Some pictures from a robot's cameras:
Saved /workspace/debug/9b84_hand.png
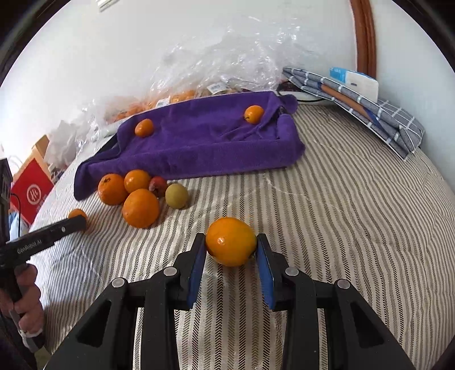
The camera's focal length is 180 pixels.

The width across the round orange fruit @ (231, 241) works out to 1.3 in.
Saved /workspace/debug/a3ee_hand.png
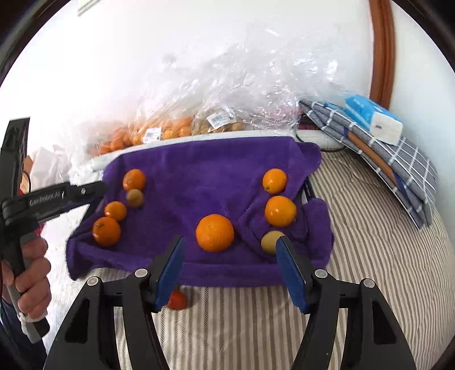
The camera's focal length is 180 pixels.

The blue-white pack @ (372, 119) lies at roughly 8.7 in from the camera.
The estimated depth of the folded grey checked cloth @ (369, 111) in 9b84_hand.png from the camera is 7.5 in.
